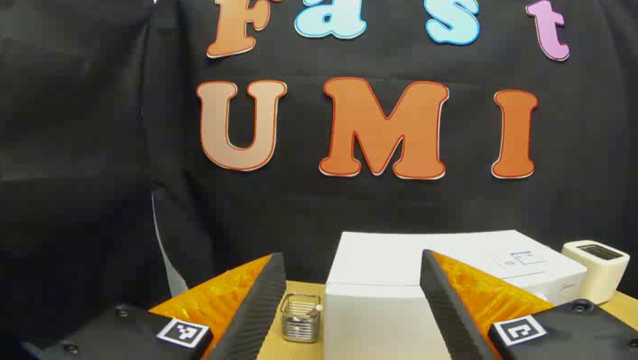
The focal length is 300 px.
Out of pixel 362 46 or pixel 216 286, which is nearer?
pixel 216 286

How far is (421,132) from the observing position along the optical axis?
0.804 metres

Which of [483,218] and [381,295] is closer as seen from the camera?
[381,295]

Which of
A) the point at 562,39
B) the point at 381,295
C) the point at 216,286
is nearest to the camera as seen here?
the point at 216,286

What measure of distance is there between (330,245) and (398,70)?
654 millimetres

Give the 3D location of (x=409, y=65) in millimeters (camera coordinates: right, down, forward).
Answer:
(273, -385, 781)

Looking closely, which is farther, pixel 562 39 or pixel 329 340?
pixel 562 39

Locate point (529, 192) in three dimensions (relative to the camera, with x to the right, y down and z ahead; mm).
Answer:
(680, 78, 773)

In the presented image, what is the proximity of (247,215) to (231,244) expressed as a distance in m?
0.153

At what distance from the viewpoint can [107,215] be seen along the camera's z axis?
2.436ft

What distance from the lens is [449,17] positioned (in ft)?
2.427

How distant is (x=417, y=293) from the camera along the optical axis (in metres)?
0.354

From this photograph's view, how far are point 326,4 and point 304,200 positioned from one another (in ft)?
2.398

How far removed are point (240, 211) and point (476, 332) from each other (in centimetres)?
91.8

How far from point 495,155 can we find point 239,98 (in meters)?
0.836

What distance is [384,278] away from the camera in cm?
40.2

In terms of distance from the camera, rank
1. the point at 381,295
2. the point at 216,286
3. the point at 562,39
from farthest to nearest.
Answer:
the point at 562,39 → the point at 381,295 → the point at 216,286

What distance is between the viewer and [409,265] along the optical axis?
446 millimetres

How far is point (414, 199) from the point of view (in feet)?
2.762

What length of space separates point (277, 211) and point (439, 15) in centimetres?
89.9

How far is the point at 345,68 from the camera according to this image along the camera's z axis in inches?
31.96

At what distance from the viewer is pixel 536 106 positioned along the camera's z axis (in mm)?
730

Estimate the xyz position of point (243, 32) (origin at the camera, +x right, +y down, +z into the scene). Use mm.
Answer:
(-270, -551, 841)
